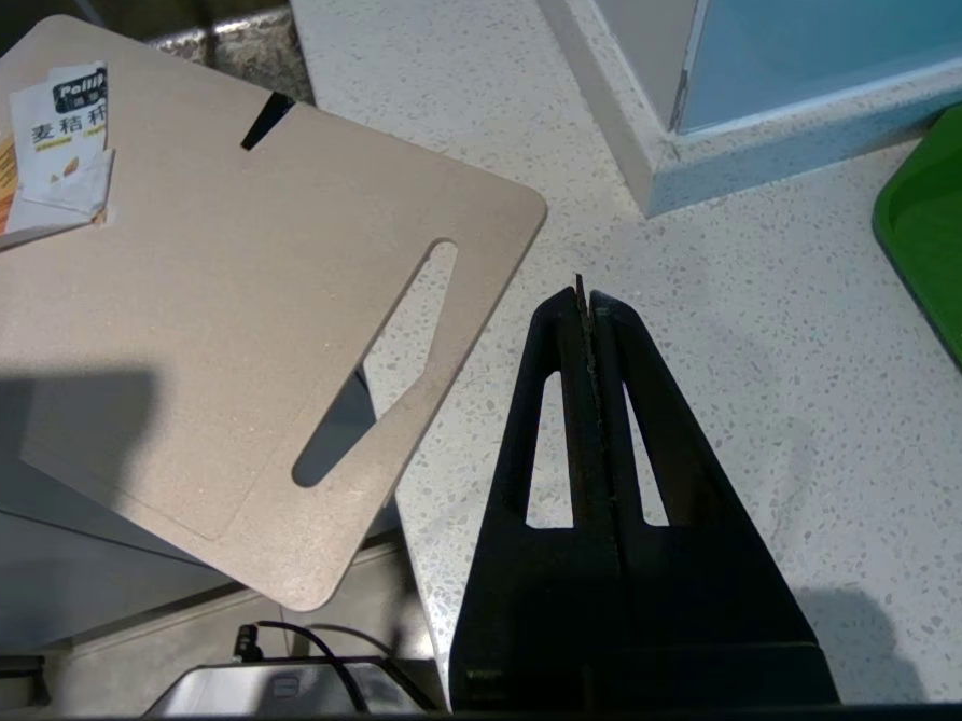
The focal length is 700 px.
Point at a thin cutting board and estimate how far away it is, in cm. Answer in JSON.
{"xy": [142, 347], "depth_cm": 35.8}
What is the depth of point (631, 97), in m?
0.358
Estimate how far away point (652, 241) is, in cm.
37.5
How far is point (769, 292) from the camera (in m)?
0.358
